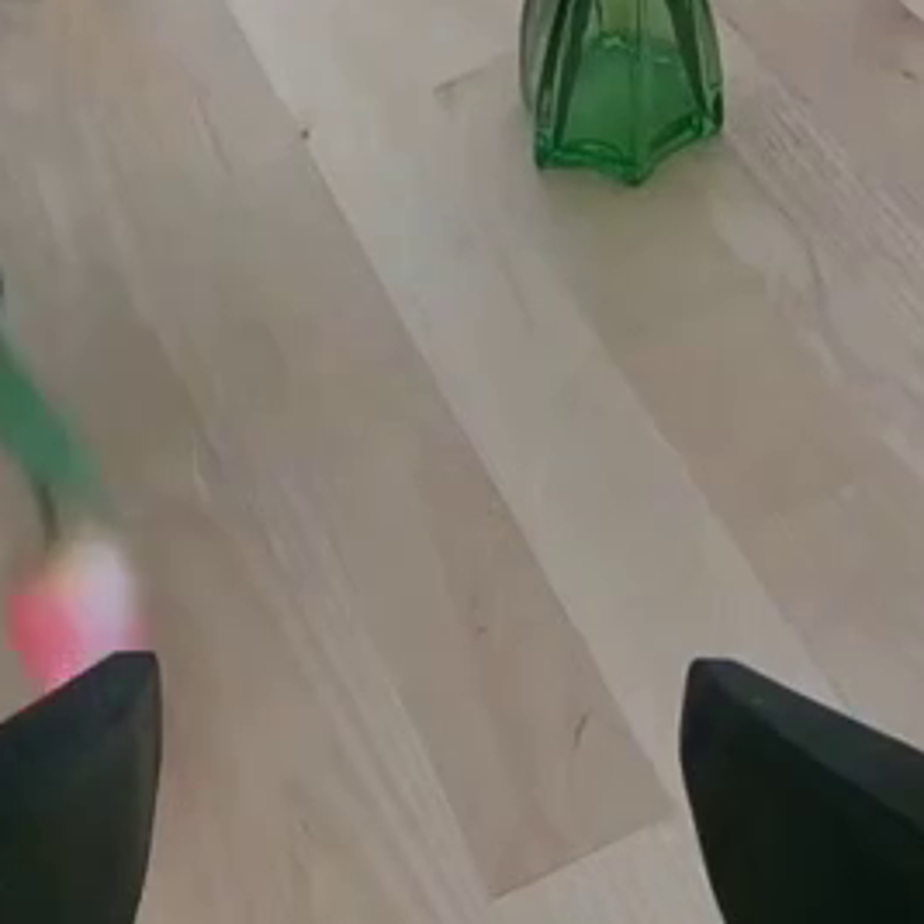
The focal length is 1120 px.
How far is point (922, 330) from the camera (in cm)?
31.2
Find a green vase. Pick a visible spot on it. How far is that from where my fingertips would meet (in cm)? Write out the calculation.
Where the fingertips would meet: pixel (437, 697), depth ≈ 10.9 cm
Green vase: pixel (617, 19), depth ≈ 32.7 cm
Ahead = object depth − fingertip depth = 32.7 − 10.9 = 21.8 cm
Right of the fingertips ≈ 7.4 cm
Down from the fingertips ≈ -16.2 cm
Distance = √(ahead² + right² + down²) = √(21.8² + 7.4² + (-16.2)²) = 28.2 cm
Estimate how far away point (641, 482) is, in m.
0.314
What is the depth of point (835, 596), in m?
0.288
